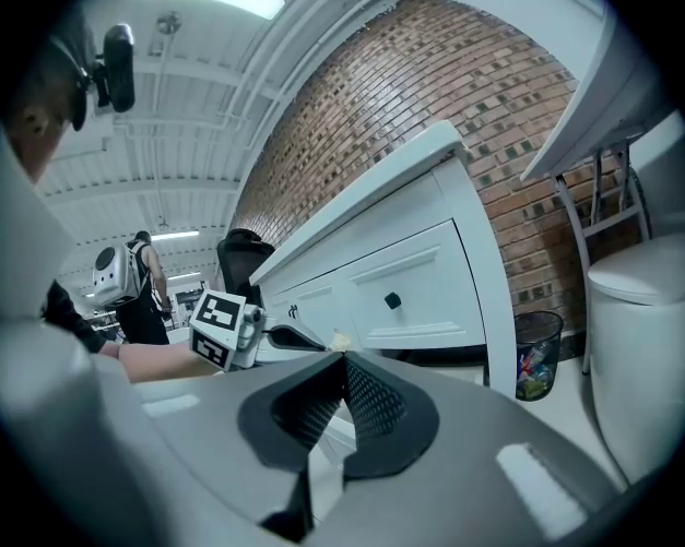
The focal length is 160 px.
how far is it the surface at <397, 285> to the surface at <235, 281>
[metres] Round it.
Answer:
Estimated: 0.98 metres.
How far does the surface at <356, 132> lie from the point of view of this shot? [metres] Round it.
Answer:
About 0.80 metres.
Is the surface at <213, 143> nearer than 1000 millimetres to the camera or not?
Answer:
no
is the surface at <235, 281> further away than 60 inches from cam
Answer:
no
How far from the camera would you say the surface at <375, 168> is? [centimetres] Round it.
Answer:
27 centimetres, roughly.
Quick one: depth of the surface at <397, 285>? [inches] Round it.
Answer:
I'd say 12 inches.
